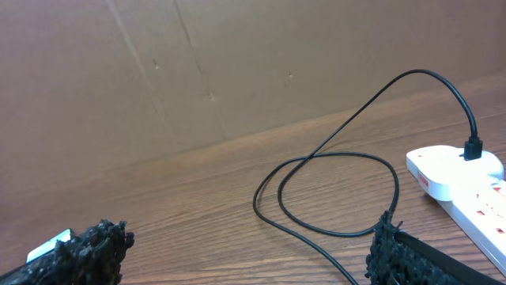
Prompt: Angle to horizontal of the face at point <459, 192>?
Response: 87 deg

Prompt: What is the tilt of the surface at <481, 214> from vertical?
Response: 84 deg

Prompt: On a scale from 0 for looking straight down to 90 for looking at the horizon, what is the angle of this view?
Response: 65 deg

